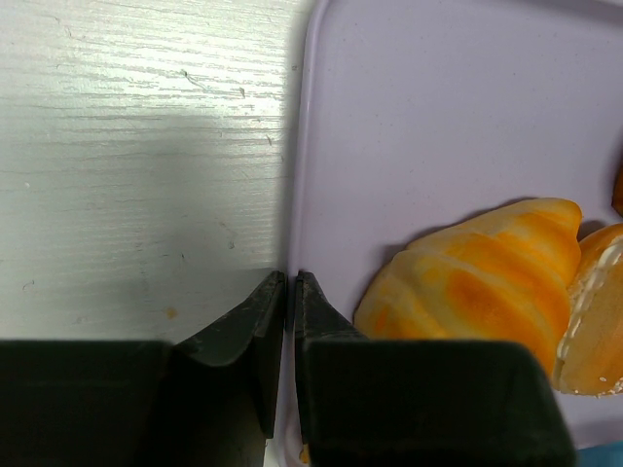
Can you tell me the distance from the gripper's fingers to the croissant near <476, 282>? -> 6.7 centimetres
